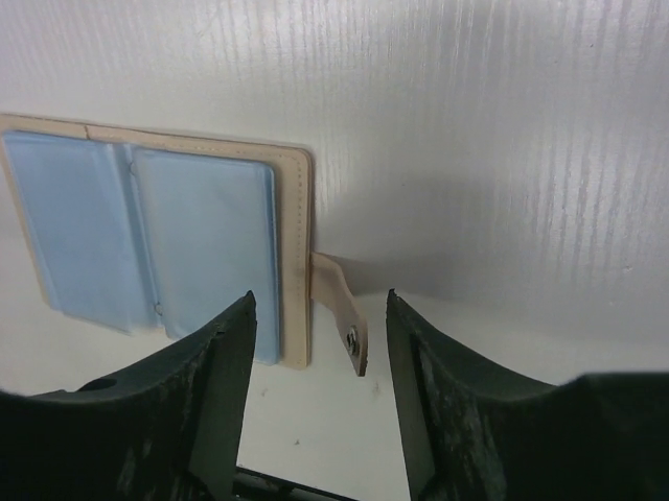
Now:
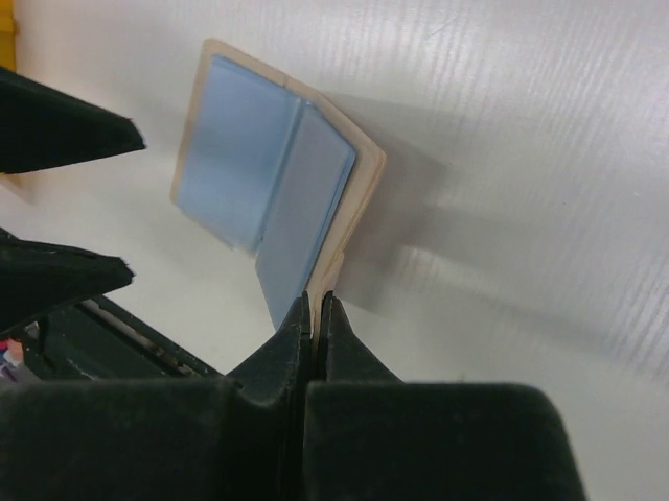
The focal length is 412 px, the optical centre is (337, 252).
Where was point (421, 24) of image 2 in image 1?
[186, 28]
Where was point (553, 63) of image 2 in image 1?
[334, 34]
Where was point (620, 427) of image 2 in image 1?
hidden
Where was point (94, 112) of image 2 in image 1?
moved
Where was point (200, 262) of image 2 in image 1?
[87, 343]
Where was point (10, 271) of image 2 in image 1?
moved
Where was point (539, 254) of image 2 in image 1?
[400, 240]
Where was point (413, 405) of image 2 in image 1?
on the gripper
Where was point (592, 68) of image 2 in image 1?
[374, 29]
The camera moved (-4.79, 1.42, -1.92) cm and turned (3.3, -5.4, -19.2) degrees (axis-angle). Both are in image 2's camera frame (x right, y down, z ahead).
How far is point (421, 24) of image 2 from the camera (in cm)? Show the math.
Match in image 1: (186, 28)
Lens distortion: small
Corrected for the turn = (186, 28) rotated by (-3.3, 5.4, 19.2) degrees = (305, 33)
Parallax in x = 305 - 421 = -116 px
Pixels from centre = 305 - 337 = -32 px
Depth = (focal length × move right - pixels from centre × move ahead) / parallax = (412 × (-4.79) - (-32) × (-1.92)) / (-116) = (-1973.48 - 61.44) / (-116) = -2034.92 / (-116) = 17.5 cm
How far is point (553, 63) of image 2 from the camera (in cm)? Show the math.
Match in image 1: (334, 34)
Lens distortion: small
Corrected for the turn = (334, 34) rotated by (-3.3, 5.4, 19.2) degrees = (439, 78)
Parallax in x = 439 - 553 = -114 px
Pixels from centre = 439 - 337 = 102 px
Depth = (focal length × move right - pixels from centre × move ahead) / parallax = (412 × (-4.79) - 102 × (-1.92)) / (-114) = (-1973.48 - (-195.84)) / (-114) = -1777.64 / (-114) = 15.6 cm
